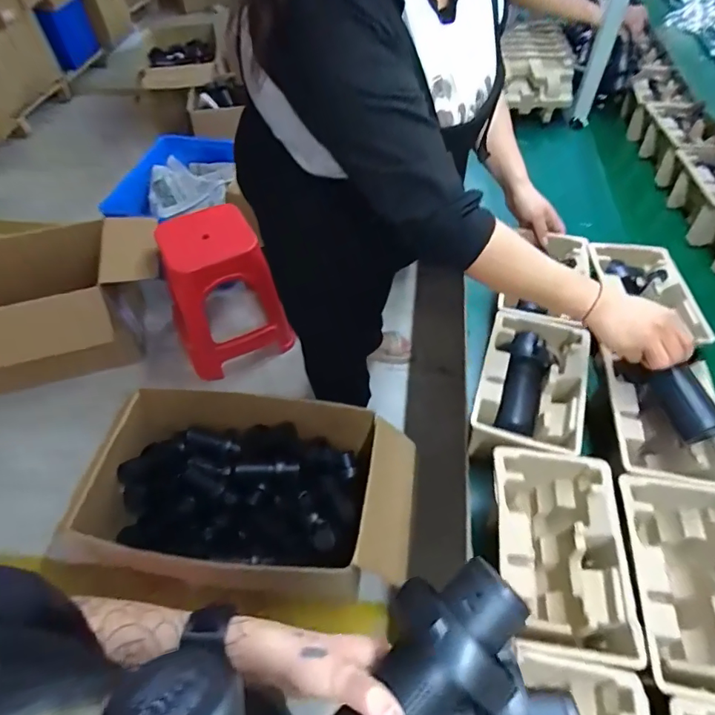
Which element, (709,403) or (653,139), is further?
(653,139)

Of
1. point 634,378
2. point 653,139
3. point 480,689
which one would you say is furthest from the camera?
point 653,139

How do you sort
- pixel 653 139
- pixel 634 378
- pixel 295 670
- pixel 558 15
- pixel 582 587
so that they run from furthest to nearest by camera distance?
pixel 558 15 > pixel 653 139 > pixel 634 378 > pixel 582 587 > pixel 295 670

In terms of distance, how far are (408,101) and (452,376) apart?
1167 millimetres

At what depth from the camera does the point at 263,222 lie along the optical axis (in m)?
0.953

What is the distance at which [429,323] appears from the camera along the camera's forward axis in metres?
1.761

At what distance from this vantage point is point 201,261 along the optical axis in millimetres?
1482

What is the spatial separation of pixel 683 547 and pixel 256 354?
4.739ft

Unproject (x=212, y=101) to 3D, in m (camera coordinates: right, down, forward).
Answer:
(-0.690, -1.216, 2.233)

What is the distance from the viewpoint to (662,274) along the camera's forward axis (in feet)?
2.688

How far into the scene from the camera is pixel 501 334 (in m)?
0.729

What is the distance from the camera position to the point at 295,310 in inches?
49.41

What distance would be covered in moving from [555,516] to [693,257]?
784mm

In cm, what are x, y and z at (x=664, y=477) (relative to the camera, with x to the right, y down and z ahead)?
(37.7, 14.7, 57.7)

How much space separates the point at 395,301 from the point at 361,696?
1.584m

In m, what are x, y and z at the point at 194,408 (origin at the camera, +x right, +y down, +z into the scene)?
(-0.449, 0.140, 1.293)

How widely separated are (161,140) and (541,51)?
189.5 cm

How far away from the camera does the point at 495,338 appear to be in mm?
726

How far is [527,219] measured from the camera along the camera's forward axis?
2.909ft

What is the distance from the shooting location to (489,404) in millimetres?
658

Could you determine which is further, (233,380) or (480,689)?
(233,380)

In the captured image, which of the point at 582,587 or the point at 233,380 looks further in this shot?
the point at 233,380

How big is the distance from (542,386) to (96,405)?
64.55 inches
